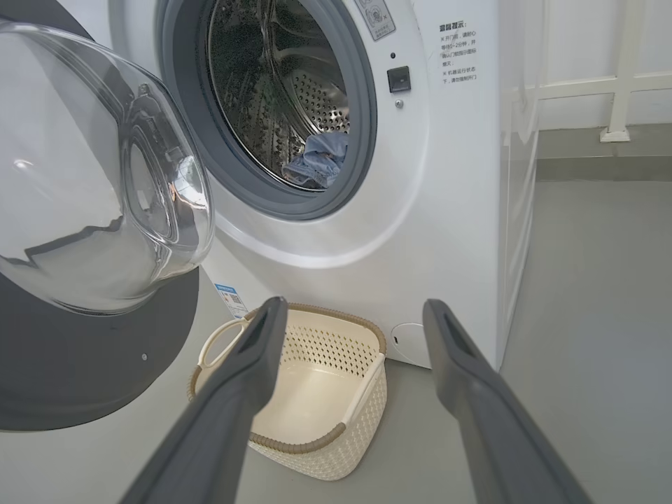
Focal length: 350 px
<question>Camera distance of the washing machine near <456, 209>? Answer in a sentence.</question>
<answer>The range from the camera to the washing machine near <456, 209> is 364 mm.</answer>
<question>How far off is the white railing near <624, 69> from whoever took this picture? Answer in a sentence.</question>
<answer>From where the picture was taken, the white railing near <624, 69> is about 834 mm away.</answer>
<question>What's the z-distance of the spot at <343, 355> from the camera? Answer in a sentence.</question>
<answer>The image puts the spot at <343, 355> at a depth of 597 mm.</answer>
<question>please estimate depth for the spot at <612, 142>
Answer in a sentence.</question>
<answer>The spot at <612, 142> has a depth from the camera of 920 mm.</answer>
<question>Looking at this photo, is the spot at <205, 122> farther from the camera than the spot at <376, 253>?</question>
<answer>yes</answer>
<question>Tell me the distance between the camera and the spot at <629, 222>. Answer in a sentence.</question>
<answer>The spot at <629, 222> sits 752 mm from the camera.</answer>
